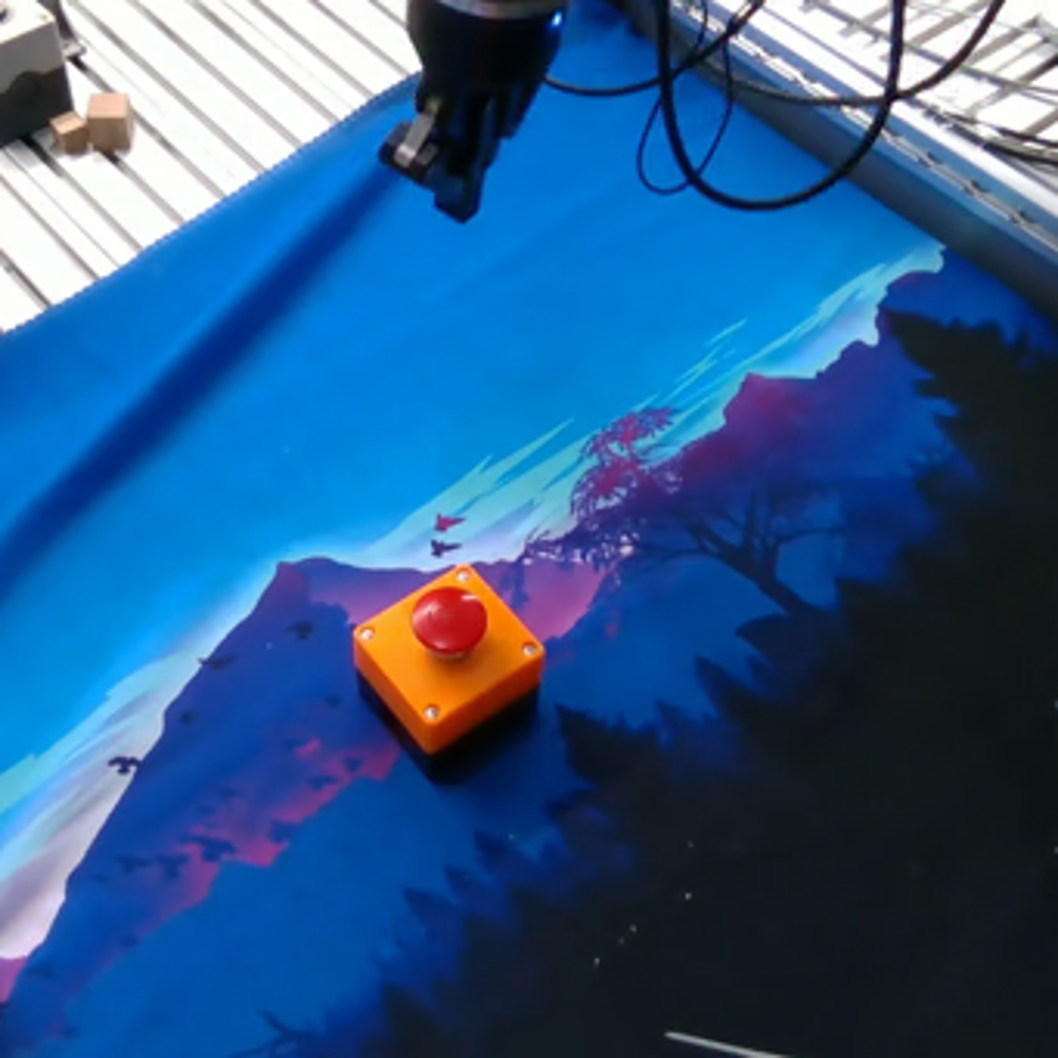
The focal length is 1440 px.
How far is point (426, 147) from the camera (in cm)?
69.4
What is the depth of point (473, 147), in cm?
71.9
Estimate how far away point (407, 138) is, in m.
0.683
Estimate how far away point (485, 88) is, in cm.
68.7
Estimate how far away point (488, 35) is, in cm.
63.4
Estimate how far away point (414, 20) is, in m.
0.654
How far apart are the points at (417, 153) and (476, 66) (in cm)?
5.3
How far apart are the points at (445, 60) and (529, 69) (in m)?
0.039
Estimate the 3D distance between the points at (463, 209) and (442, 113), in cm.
10.5
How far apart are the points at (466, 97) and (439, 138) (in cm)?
5.2
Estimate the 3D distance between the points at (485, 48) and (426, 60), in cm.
3.4
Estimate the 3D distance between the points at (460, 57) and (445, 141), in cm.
9.6
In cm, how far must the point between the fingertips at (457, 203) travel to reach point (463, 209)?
1.4
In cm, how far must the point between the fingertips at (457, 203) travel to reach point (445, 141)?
5.1
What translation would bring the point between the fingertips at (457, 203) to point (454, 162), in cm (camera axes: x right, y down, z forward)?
-0.1, -0.9, -5.6
